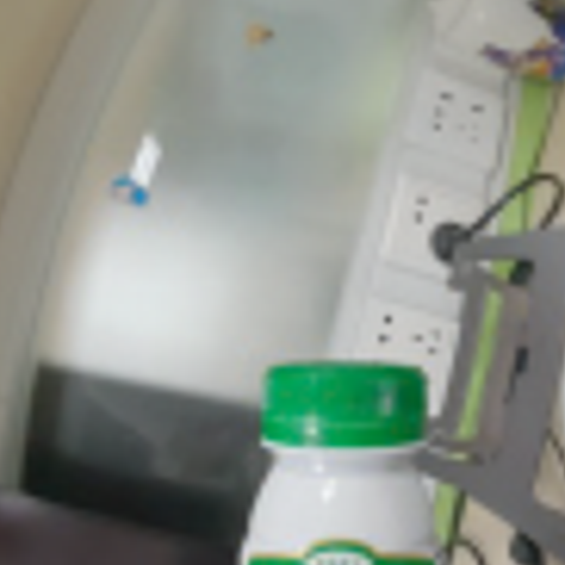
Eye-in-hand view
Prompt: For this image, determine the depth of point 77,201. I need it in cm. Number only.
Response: 47.6

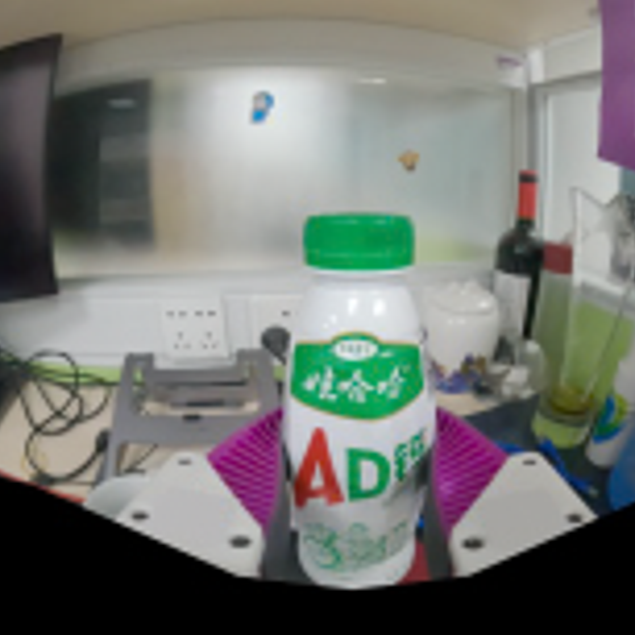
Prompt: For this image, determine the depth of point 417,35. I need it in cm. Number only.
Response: 34.5

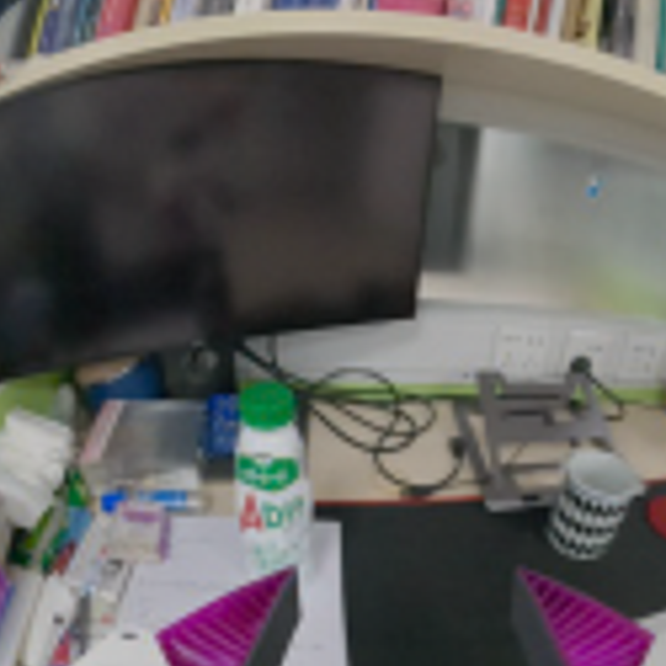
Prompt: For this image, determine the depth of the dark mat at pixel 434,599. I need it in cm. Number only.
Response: 38.0

